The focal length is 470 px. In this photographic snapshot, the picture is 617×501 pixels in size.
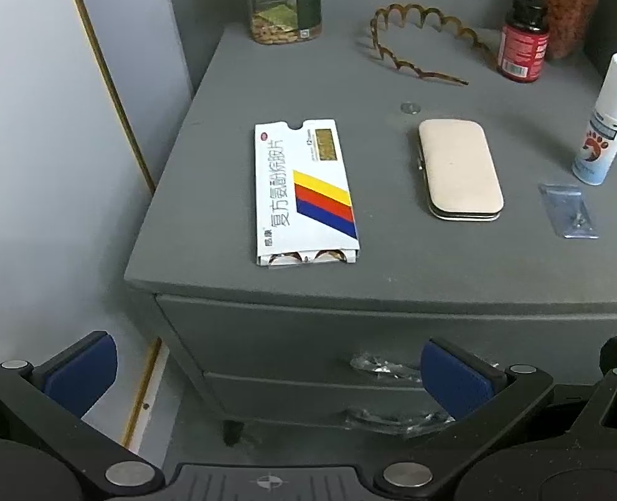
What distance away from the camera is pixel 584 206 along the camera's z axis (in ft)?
1.37

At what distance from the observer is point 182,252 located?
384 millimetres

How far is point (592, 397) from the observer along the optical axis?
8.3cm

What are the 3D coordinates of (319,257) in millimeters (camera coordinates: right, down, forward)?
(8, 6, 380)

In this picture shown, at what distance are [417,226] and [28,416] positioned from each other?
1.191 feet

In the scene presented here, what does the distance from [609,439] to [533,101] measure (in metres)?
0.55

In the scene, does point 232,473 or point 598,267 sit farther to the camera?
point 598,267

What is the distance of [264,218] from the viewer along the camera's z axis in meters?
0.40

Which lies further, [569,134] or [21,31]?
[569,134]

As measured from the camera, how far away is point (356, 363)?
1.380 feet

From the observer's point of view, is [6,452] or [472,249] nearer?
[6,452]

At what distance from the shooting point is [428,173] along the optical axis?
0.43 metres

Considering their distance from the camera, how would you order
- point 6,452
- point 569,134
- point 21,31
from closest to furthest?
1. point 6,452
2. point 21,31
3. point 569,134

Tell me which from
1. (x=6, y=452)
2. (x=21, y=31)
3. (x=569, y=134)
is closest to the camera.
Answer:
(x=6, y=452)

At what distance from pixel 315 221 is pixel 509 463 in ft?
1.12

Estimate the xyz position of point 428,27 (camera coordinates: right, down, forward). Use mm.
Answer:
(174, -313, 606)

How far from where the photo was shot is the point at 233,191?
0.43 metres

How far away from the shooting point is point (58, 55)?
39.8 cm

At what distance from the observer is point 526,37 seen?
508 mm

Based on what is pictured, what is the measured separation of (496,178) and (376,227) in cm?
13.4

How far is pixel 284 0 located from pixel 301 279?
0.39m

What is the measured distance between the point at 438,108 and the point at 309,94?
146 millimetres

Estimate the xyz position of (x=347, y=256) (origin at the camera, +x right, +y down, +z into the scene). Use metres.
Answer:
(0.031, 0.005, 0.379)
